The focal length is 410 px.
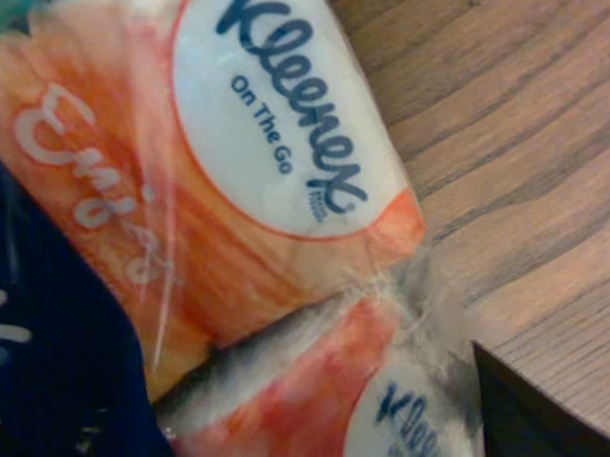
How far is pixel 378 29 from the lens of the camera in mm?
100

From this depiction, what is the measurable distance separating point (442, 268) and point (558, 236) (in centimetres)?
3.6

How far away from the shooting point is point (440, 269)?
12.2 centimetres

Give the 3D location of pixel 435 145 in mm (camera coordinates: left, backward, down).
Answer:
(-35, -111, -22)

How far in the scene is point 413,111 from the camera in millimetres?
107

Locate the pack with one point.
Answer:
(272, 140)

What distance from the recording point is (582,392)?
0.468ft

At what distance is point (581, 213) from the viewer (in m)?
0.122

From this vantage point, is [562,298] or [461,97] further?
[562,298]

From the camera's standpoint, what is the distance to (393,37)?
0.101m

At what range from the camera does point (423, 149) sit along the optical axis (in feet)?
0.363

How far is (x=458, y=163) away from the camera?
113mm

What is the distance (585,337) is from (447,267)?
57 mm

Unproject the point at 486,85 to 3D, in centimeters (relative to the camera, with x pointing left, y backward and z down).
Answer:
(-4.7, -10.7, -3.7)

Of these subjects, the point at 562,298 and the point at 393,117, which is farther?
the point at 562,298

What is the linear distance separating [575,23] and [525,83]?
18 millimetres

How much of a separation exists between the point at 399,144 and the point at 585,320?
8.7cm
